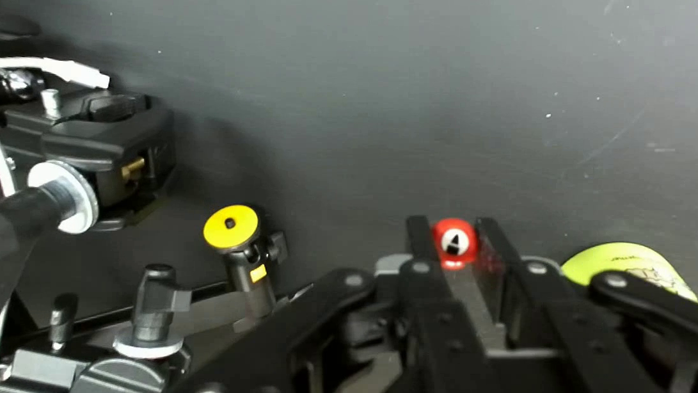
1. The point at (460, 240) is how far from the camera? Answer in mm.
Roughly 163 mm.
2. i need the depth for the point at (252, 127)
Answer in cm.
Roughly 30.7 cm.
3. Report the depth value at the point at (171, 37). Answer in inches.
Roughly 11.4 in.
